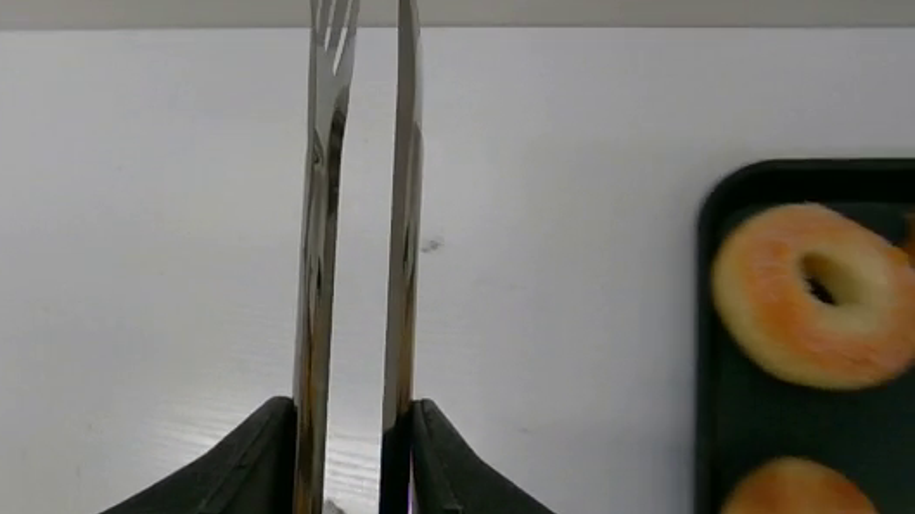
Would a small pan to the left move the black tray seen at (755, 417) closer to the edge of the picture?
a: no
b: yes
Answer: b
If one arm comes in from the left edge of the photo and another from the right, which arm is nearer to the black tray seen at (755, 417), left or right?
a: right
b: left
Answer: a
